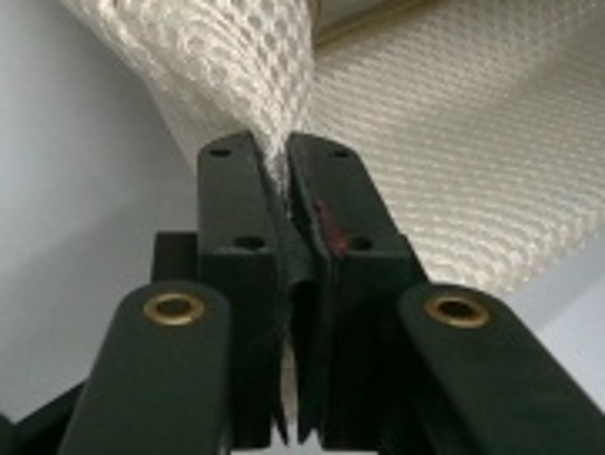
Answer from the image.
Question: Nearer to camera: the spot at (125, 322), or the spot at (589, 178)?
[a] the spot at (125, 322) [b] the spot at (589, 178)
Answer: a

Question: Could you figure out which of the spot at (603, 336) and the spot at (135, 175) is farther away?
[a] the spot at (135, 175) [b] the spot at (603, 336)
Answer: b

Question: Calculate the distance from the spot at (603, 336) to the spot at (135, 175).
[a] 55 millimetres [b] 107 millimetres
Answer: b

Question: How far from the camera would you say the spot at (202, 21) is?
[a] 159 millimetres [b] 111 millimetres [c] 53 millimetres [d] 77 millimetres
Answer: b

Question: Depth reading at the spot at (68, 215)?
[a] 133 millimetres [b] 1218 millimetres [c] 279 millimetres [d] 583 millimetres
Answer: a

